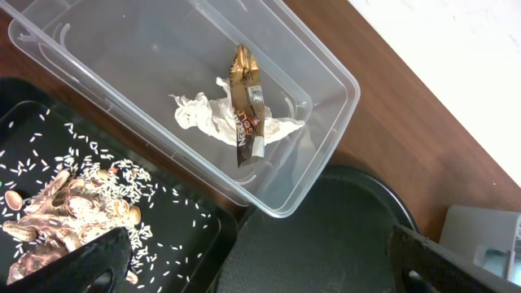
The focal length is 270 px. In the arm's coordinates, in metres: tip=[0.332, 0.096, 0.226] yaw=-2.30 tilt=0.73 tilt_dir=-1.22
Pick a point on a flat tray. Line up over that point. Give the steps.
Flat tray: pixel (221, 232)
Going straight down, the gripper lands at: (182, 206)
Offset right in the image: about 0.047 m
Offset up in the image: about -0.032 m
Image right, in the arm's axes = (cos(yaw), sin(yaw)) = (cos(-2.30), sin(-2.30)) = (-0.666, -0.746)
Image up, in the arm's axes = (-sin(yaw), cos(yaw)) = (0.746, -0.666)
Move = offset right * image right + offset up * image up = 0.047 * (-0.666, -0.746) + (-0.032) * (0.746, -0.666) = (-0.055, -0.014) m
New position = tip + move = (0.332, 0.096) + (-0.055, -0.014) = (0.277, 0.082) m
Length of the move = sqrt((-0.055)^2 + (-0.014)^2) = 0.057 m
Lined up before the move (within 0.02 m)? 0.057 >= 0.02, so no
